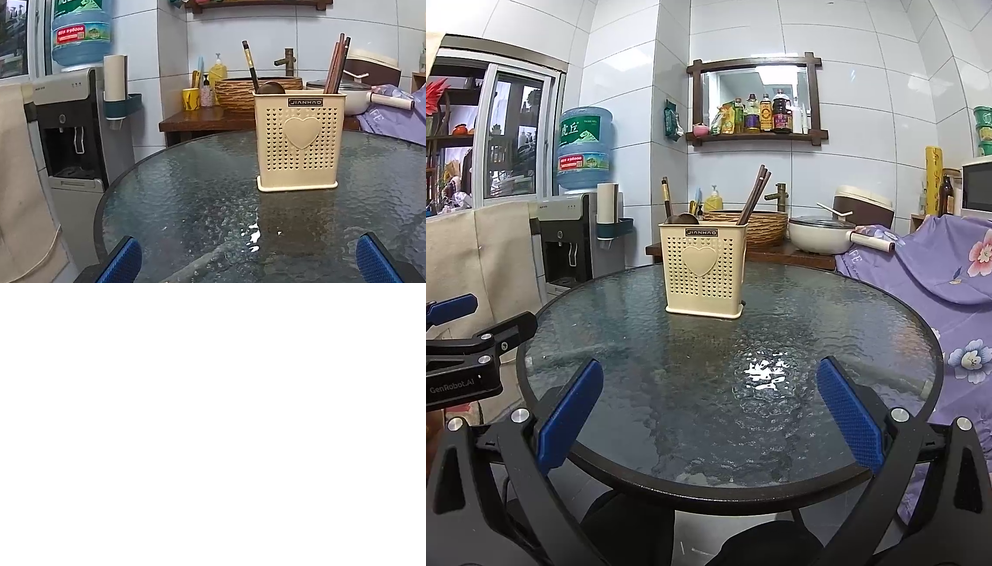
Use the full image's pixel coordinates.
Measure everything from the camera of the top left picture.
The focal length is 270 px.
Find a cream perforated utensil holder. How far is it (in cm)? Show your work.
Location: (297, 140)
Edge pixels: (256, 142), (341, 139)
Size in pixels = sqrt((341 - 256)^2 + (142 - 139)^2) = 85 px
Real size: about 13.2 cm
Depth = focal length * real size / size in pixels = 270 * 13.2 / 85 = 41.9 cm
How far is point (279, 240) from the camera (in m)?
0.315
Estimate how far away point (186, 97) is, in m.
1.258
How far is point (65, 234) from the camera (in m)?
0.992
